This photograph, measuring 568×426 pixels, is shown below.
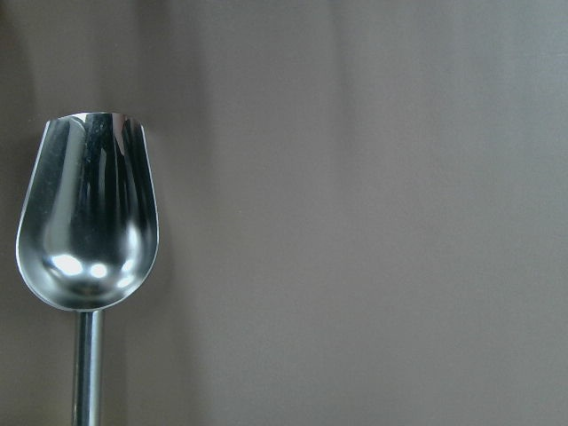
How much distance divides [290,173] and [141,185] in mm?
116

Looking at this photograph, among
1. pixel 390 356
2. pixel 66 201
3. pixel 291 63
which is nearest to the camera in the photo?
pixel 66 201

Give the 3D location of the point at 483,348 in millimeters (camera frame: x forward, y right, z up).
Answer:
(359, 174, -120)

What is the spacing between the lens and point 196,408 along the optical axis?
34.4cm

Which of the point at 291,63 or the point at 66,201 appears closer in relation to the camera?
the point at 66,201

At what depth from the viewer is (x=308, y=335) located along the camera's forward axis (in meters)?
0.346

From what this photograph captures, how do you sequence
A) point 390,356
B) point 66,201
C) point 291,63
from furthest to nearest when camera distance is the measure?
point 390,356, point 291,63, point 66,201

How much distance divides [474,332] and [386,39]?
0.851 feet

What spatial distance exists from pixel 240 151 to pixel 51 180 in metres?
0.139

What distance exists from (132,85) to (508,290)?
35.7cm

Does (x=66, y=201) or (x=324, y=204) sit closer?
(x=66, y=201)

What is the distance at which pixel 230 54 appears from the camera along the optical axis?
0.324 meters

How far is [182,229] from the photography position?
1.089 ft

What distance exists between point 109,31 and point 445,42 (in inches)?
10.51

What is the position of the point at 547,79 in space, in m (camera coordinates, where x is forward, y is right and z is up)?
(0.345, 0.221, 0.112)

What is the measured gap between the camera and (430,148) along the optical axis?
342 millimetres

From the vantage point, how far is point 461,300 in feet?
1.162

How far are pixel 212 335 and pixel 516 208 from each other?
0.280 metres

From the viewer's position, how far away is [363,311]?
34.8 cm

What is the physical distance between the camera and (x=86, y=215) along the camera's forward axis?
298 mm

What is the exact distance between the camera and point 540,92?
0.345 metres

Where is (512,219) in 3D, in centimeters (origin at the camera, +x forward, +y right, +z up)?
(35.2, 19.5, -0.7)
